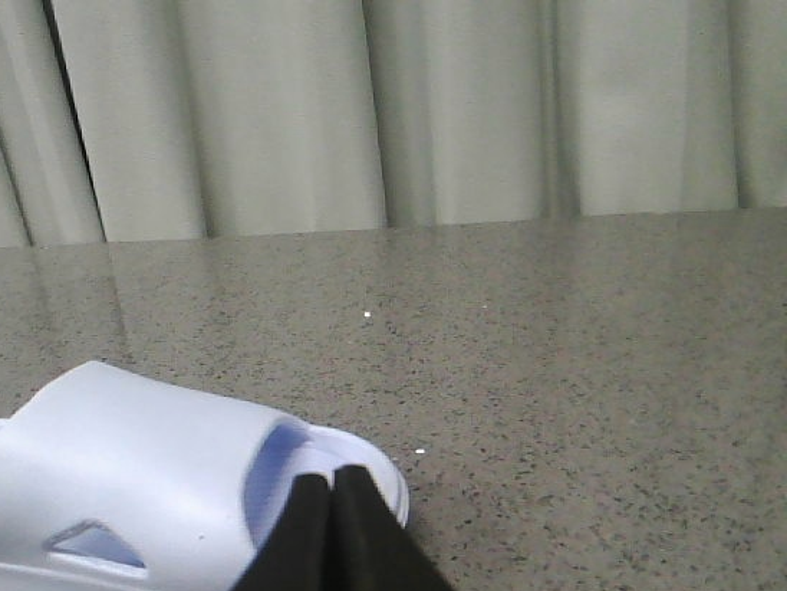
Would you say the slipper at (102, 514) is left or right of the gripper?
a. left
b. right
a.
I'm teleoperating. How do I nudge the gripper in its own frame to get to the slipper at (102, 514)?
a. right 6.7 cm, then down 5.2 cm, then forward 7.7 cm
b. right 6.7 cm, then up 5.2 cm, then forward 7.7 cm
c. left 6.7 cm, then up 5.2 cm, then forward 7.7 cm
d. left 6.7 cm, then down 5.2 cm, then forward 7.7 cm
d.
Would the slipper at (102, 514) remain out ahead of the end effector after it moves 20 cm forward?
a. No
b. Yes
a.
